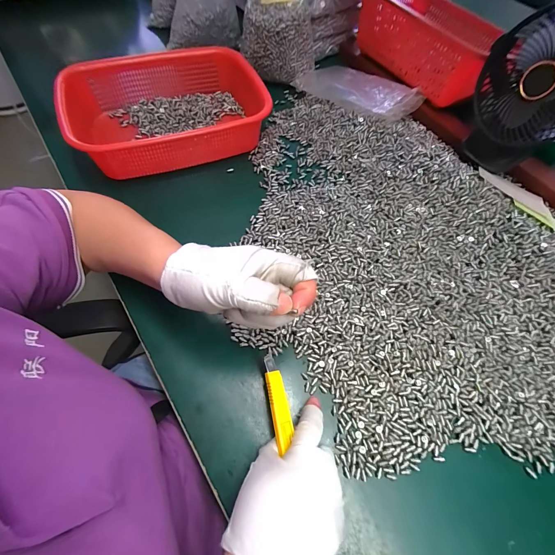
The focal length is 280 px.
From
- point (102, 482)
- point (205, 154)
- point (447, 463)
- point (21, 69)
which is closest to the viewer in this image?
point (102, 482)

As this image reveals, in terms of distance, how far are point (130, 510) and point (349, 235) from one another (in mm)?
358

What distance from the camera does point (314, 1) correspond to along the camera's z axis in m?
0.515

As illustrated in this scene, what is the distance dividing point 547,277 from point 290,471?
0.385 metres

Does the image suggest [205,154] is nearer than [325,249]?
No

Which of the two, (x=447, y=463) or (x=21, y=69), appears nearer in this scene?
(x=447, y=463)

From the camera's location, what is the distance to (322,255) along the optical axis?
36.8cm

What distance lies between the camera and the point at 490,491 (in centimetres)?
27.2

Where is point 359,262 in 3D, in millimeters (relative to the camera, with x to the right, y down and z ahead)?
(106, -19, 368)

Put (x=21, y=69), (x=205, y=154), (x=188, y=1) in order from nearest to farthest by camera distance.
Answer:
(x=205, y=154) < (x=188, y=1) < (x=21, y=69)

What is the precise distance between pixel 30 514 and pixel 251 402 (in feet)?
0.580

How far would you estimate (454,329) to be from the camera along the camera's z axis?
1.116 ft

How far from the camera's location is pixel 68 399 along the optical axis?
22.7 centimetres

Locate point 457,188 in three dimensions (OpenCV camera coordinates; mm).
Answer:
(258, -128, 406)

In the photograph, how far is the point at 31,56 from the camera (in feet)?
2.216

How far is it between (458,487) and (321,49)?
0.756m

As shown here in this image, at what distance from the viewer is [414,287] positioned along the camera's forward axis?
0.355 m

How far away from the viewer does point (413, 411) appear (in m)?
0.300

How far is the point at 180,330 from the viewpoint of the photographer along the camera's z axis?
330mm

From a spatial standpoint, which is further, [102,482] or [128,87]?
[128,87]

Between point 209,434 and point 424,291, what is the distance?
29.6 centimetres

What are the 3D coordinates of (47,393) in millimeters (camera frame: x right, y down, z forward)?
(-176, 89, 217)

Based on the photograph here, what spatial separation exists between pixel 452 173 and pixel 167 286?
421mm
